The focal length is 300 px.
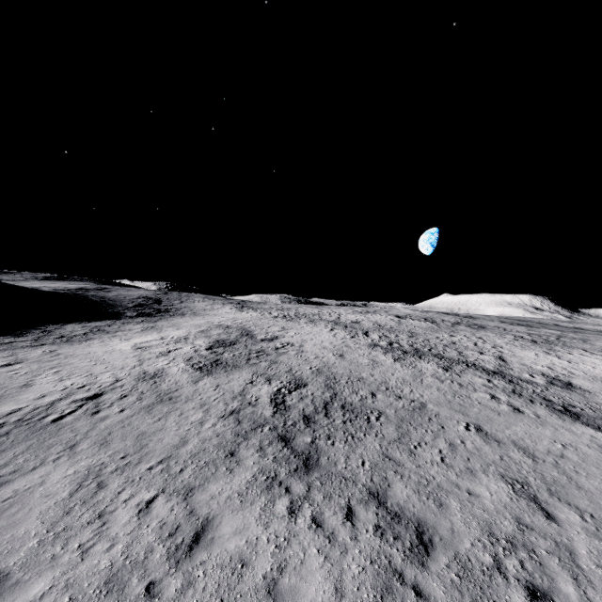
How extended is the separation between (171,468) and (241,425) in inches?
136

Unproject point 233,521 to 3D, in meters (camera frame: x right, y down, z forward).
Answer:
(-1.84, 6.03, 8.23)

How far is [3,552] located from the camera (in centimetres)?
707

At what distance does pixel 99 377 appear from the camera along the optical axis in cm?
1788

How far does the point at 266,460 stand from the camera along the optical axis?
10.9 m

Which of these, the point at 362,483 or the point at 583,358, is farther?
the point at 583,358

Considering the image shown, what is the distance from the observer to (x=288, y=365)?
71.9ft

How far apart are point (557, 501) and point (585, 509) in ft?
2.21

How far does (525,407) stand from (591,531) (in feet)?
28.4

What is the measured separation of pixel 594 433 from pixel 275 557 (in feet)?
49.6

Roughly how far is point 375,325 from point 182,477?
1464 inches

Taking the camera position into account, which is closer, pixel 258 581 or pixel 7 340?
pixel 258 581

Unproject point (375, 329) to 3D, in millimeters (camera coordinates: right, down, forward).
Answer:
(9969, 3824, 40125)

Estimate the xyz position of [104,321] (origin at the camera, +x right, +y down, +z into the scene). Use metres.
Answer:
(-26.41, 2.72, 40.53)

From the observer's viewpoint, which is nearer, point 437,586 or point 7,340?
point 437,586

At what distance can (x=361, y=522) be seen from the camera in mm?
8375

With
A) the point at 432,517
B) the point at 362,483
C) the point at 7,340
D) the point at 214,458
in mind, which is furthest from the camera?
the point at 7,340

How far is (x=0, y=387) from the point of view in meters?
16.1

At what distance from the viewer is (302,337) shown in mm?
32875

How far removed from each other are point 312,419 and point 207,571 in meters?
7.66

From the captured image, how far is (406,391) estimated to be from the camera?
58.2 feet

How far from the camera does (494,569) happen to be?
7180 millimetres

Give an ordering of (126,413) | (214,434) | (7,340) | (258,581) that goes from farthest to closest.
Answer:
(7,340) > (126,413) > (214,434) > (258,581)
